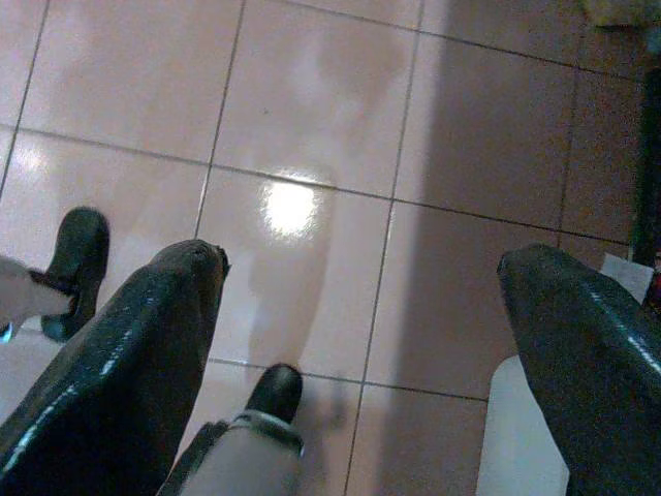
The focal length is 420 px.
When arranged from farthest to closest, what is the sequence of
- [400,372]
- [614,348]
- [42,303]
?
1. [400,372]
2. [42,303]
3. [614,348]

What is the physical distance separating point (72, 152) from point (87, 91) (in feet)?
0.317

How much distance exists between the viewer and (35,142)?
0.624 m

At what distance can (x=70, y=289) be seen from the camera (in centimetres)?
58.1

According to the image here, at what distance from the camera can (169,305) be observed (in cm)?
6.9

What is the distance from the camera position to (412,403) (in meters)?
0.629

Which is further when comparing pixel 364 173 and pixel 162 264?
pixel 364 173

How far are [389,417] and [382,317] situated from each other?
148 mm

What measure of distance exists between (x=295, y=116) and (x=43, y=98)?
380 mm

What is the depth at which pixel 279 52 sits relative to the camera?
66.9 cm

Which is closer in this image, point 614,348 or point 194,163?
point 614,348

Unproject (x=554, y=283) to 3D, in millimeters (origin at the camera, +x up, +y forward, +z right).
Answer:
(-8, 78, 41)

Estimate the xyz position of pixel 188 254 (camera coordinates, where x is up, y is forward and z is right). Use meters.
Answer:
(-0.003, 0.085, -0.029)

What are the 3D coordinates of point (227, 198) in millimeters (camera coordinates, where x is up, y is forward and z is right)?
(64, 638, -158)

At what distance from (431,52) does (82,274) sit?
0.643 m

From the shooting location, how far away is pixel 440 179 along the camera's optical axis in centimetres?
67.4

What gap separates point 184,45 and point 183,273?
68.8 cm

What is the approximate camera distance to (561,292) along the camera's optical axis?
0.075m

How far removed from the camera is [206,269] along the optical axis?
0.285 feet

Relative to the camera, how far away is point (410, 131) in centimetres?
67.8

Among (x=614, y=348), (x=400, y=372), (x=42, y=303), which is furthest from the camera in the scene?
(x=400, y=372)

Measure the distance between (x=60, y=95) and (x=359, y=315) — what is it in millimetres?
563

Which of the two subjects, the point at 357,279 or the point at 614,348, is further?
the point at 357,279
